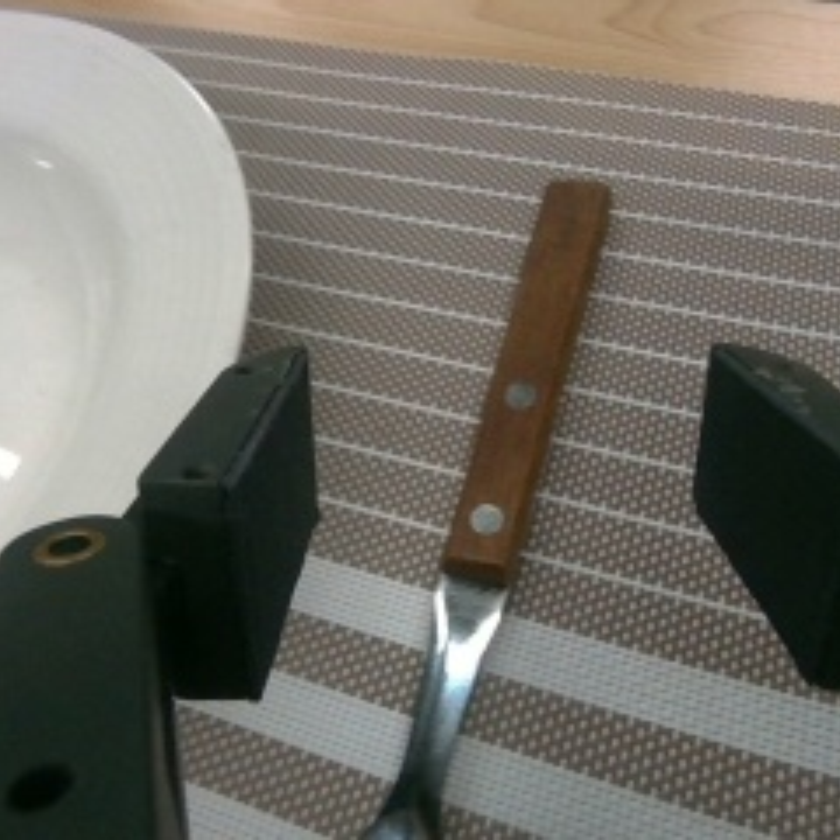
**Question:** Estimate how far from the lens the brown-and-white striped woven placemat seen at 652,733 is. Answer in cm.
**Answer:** 13.1 cm

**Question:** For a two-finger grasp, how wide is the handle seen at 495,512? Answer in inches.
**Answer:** 0.5 in

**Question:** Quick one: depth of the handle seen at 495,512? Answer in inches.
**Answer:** 5.7 in

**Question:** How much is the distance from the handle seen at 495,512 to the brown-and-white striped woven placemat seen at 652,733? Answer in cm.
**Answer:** 4.7 cm

